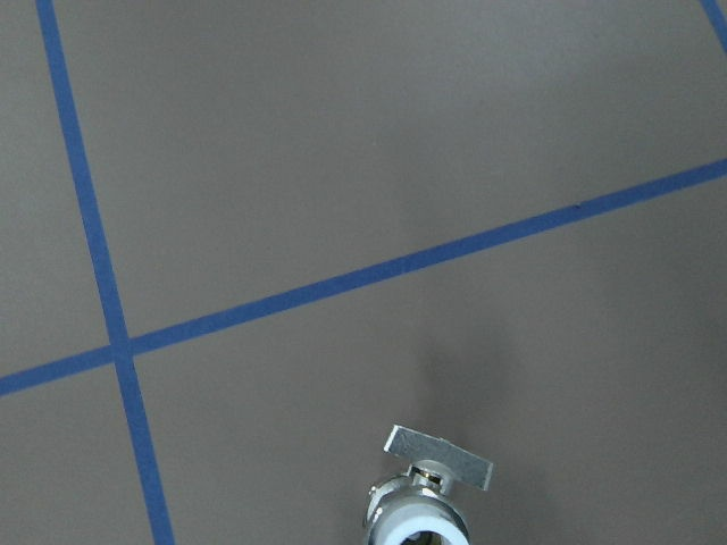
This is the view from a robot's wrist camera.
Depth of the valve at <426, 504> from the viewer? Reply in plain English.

In camera coordinates, the valve at <426, 504> has a depth of 199 mm.

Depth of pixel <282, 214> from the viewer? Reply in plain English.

In camera coordinates, pixel <282, 214> has a depth of 304 mm.

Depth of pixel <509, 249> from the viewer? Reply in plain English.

In camera coordinates, pixel <509, 249> has a depth of 303 mm.

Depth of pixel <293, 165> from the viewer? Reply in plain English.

In camera coordinates, pixel <293, 165> has a depth of 309 mm.

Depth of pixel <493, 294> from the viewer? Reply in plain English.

In camera coordinates, pixel <493, 294> has a depth of 299 mm.

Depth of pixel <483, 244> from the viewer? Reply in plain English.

In camera coordinates, pixel <483, 244> has a depth of 303 mm.

